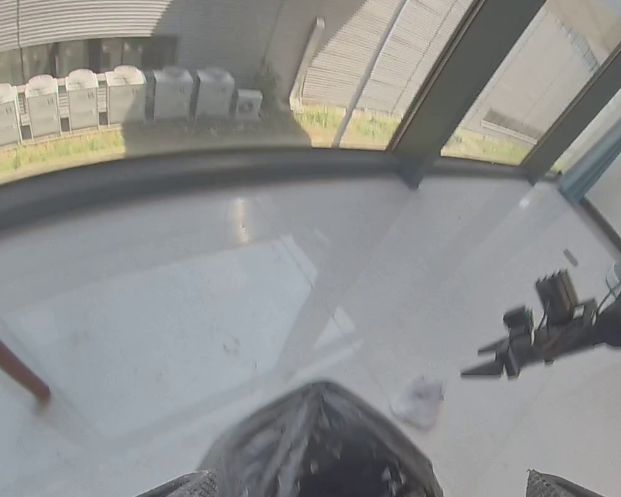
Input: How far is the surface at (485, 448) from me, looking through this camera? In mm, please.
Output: 584
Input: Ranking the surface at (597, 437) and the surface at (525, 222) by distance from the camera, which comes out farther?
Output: surface at (525, 222)
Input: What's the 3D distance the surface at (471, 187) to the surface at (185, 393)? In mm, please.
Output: 1562
